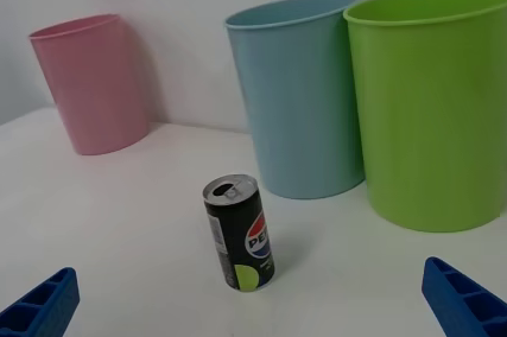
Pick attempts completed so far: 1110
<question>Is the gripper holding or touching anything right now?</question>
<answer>No, its fingers are open and aren't holding or touching anything.</answer>
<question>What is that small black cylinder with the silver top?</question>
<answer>It's a Pepsi can.</answer>
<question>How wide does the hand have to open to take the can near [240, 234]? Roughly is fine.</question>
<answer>Close to 0.05 m.</answer>
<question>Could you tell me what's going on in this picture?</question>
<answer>A small black Pepsi can stands on a white surface in front of pink, blue and green bins, with the blue tips of a gripper at the lower edges.</answer>
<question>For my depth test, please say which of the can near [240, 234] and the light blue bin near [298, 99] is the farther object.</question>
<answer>It would be the light blue bin.</answer>
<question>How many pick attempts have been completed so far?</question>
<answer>1110 pick attempts</answer>
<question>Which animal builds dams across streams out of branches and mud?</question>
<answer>Beavers build dams out of branches and mud.</answer>
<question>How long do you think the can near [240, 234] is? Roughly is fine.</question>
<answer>I make the can near [240, 234] about 0.11 m.</answer>
